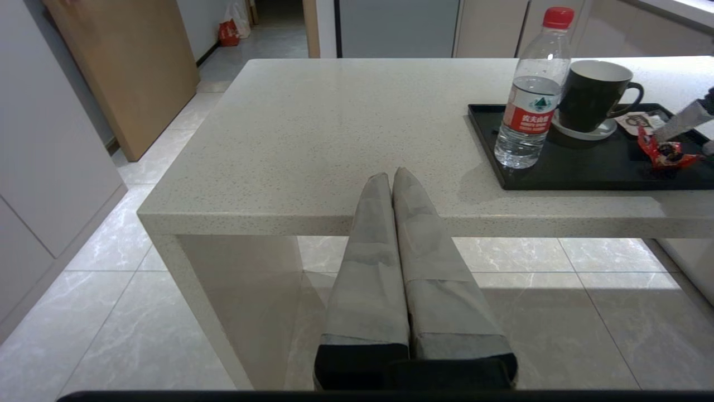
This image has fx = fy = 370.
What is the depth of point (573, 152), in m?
0.584
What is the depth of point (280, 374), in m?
1.122
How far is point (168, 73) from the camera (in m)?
2.550
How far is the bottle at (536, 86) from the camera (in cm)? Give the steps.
Actual size ≈ 6.0 cm
Edges: (513, 79), (560, 94)
Size in the image = √((560 - 513)² + (94 - 79)²) = 49 px
Depth = focal length · actual size / size in the image = 370 · 6.0 / 49 = 45.3 cm
